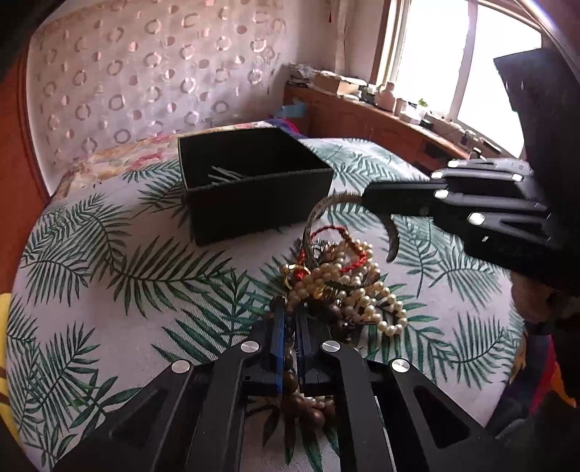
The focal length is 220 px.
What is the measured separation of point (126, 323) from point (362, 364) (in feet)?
0.501

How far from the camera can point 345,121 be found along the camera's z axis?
1.459 metres

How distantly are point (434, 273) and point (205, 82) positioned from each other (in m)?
2.104

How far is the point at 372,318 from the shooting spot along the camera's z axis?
0.143m

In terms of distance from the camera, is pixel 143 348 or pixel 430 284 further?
pixel 430 284

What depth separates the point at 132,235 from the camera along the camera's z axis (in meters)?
0.178

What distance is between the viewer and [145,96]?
1223mm

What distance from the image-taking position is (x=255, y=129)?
246 millimetres

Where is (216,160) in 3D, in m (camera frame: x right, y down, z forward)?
(-0.088, -0.104, 0.244)

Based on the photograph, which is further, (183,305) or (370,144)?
(370,144)

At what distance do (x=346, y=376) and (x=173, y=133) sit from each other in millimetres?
2165

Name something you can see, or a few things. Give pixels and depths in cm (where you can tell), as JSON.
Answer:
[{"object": "wooden sideboard", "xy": [384, 123], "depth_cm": 120.6}, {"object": "metal bangle", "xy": [319, 214]}, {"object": "black open box", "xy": [250, 182], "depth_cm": 15.8}, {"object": "brown wooden bead string", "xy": [290, 378]}]

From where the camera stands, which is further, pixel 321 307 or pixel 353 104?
pixel 353 104

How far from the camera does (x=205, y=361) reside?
0.386ft

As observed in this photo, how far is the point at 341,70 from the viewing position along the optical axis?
1576 millimetres

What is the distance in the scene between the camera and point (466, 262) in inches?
8.42

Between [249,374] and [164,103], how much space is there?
2.097 metres

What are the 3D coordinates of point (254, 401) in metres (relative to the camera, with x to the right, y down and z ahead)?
(-0.020, 0.089, 0.105)
